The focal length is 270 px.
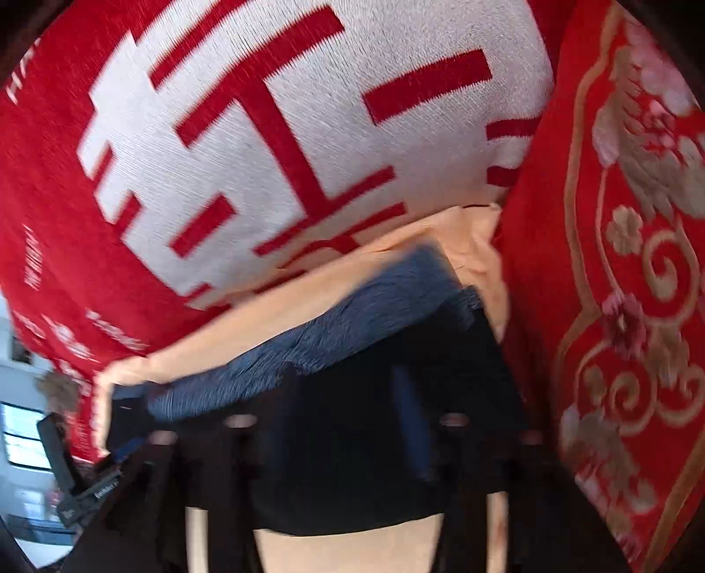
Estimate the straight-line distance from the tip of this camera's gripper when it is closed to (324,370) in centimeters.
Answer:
9.4

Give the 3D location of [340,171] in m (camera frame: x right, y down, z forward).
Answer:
(-0.004, -0.080, 0.156)

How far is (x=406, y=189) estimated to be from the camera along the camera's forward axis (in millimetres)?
177

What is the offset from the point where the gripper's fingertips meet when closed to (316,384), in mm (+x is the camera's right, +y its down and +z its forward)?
(-26, 34, 86)

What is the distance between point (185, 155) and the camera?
0.135m

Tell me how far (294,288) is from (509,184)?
0.221 m

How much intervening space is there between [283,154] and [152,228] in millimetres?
132

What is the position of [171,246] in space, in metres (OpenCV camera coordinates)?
(-0.151, -0.045, 0.195)

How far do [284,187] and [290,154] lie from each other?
24mm

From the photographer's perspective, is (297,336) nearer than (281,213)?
No

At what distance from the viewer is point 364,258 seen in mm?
240

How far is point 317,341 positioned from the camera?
0.230 metres

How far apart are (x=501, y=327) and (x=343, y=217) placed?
0.143 meters

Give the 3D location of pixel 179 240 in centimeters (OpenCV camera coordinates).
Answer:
(-13.9, -4.9, 19.0)

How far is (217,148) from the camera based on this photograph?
0.439 ft

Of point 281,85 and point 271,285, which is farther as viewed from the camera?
point 271,285

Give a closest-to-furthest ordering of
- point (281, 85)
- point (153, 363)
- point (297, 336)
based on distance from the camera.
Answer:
point (281, 85) → point (297, 336) → point (153, 363)

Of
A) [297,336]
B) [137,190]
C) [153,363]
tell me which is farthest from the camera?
[153,363]

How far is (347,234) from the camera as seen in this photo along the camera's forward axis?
0.216 m

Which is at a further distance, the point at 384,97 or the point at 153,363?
the point at 153,363

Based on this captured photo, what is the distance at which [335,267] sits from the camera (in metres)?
0.250

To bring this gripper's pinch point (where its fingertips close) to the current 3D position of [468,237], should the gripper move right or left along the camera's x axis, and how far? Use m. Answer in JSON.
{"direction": "right", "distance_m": 0.099}

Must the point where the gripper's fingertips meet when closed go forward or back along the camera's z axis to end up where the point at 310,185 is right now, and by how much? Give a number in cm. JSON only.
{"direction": "forward", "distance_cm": 3.4}

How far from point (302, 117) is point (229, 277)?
16.6 cm

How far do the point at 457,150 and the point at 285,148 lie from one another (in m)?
0.108

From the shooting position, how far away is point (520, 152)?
0.142m

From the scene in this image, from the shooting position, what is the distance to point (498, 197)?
7.56 inches
